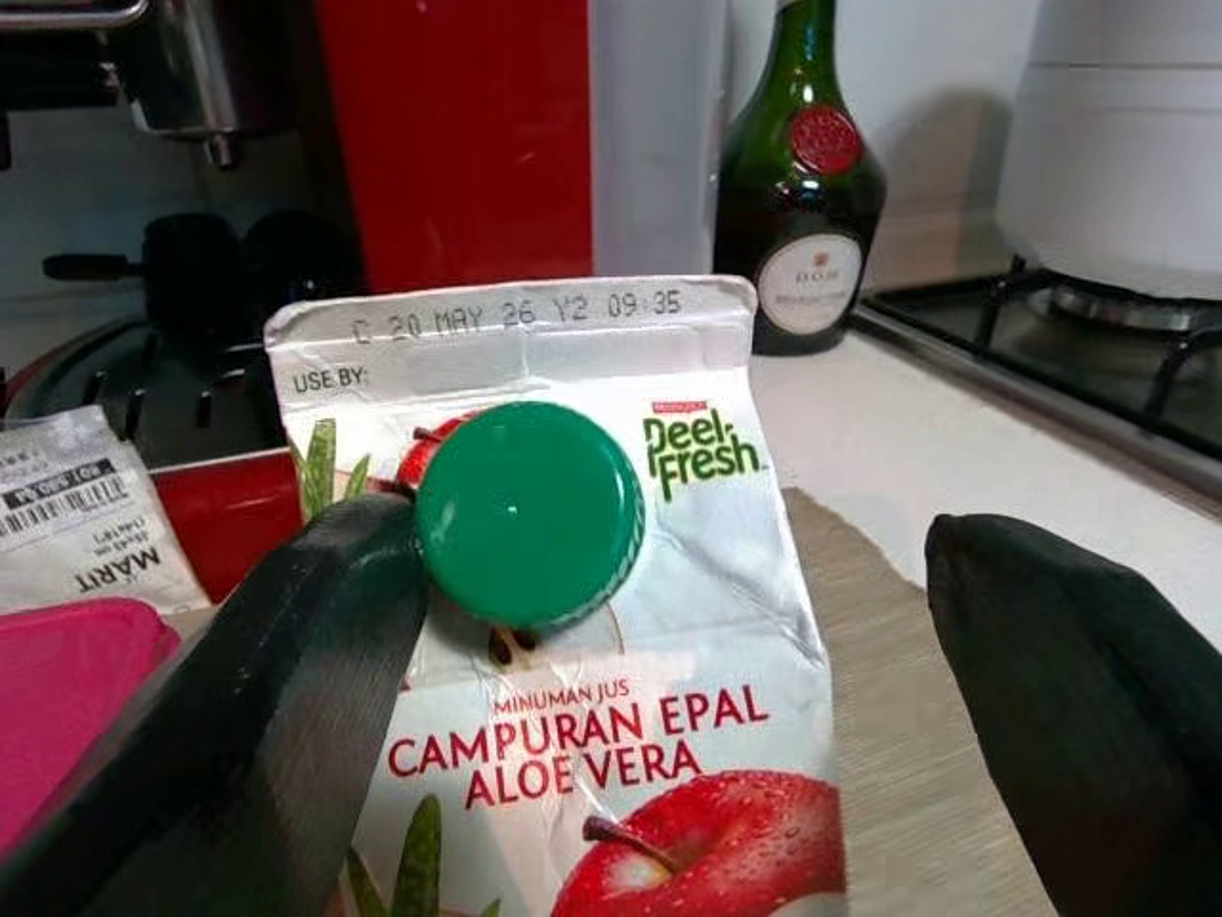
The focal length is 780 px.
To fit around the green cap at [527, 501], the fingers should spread 0.026 m.
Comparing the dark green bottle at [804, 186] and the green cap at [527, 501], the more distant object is the dark green bottle.
